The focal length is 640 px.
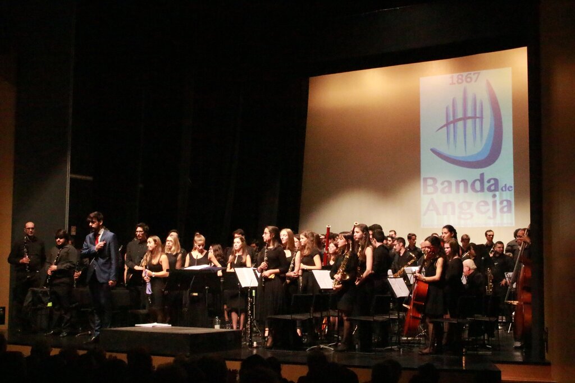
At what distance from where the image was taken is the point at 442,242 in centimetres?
909

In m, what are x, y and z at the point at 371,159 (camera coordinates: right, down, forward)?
(1.95, -0.74, 14.89)

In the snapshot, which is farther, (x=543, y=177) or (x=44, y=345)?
(x=543, y=177)

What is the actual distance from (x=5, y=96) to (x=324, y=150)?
7317mm

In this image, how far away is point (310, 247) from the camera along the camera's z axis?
9.19 metres

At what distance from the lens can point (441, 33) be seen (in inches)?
409

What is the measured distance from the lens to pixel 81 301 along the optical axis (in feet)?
31.6

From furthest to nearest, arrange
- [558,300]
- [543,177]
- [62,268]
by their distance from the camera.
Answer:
[62,268], [543,177], [558,300]

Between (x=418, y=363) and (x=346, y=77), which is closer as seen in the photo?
(x=418, y=363)

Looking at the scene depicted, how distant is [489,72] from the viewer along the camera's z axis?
43.9 feet

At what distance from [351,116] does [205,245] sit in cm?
491

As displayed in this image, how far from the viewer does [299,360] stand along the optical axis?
6773 millimetres

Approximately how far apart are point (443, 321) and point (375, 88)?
28.1ft

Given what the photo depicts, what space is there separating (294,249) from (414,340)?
7.44 feet

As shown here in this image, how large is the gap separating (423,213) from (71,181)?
7.37 metres

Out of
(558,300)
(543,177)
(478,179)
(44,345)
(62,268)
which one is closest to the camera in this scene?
(44,345)

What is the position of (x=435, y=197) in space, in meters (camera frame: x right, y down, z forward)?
(3.19, 0.12, 13.80)

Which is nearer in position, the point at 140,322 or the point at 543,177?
the point at 543,177

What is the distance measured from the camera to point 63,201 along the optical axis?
34.4ft

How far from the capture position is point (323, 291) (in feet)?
30.9

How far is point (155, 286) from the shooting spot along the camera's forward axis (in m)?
8.90

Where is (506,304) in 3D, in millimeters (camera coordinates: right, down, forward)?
(3772, 1956, 11055)

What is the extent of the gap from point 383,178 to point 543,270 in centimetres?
730
